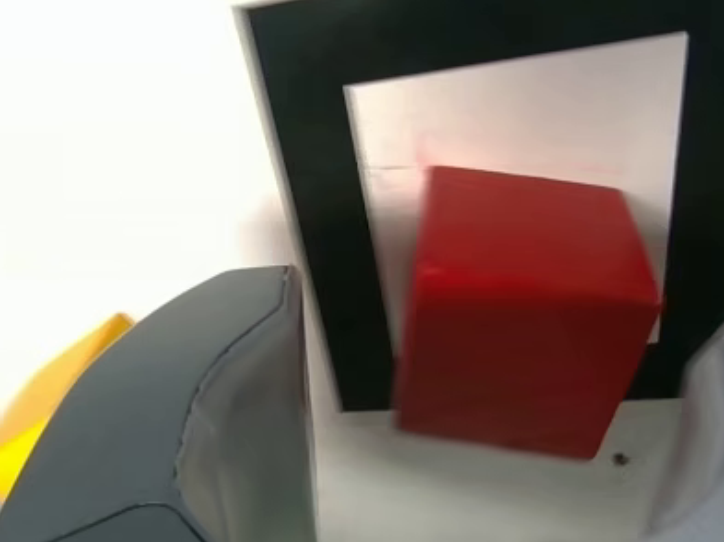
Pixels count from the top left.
[request] Any idea how wide the red cube is?
a: 2.1cm
b: 4.0cm
c: 14.9cm
d: 7.7cm
[reply] b
[request] Distance of the red cube from the lens?
a: 7.9cm
b: 18.3cm
c: 5.2cm
d: 12.0cm
[reply] d
